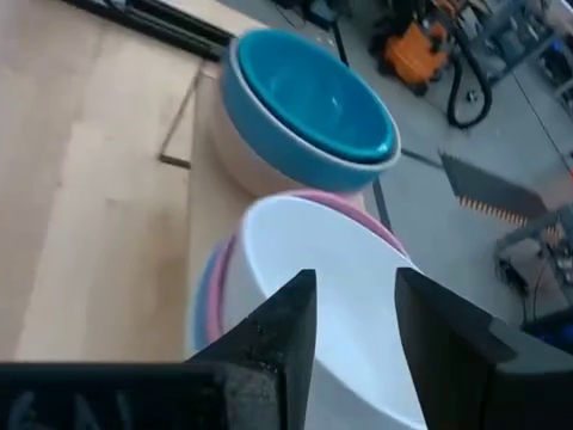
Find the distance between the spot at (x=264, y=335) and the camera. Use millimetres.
From where the picture was taken, the spot at (x=264, y=335) is about 67 mm away.
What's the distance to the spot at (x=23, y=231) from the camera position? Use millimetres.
The camera is separated from the spot at (x=23, y=231) by 389 mm.
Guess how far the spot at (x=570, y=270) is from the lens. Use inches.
The estimated depth of the spot at (x=570, y=270) from the camera is 89.4 in.
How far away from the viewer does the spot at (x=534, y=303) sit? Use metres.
The spot at (x=534, y=303) appears at a camera distance of 2.345 m.
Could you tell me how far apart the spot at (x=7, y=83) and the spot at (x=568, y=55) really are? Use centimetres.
The 3D distance between the spot at (x=7, y=83) and the spot at (x=568, y=55) comes to 667.3 cm.
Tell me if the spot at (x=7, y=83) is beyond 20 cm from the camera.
yes
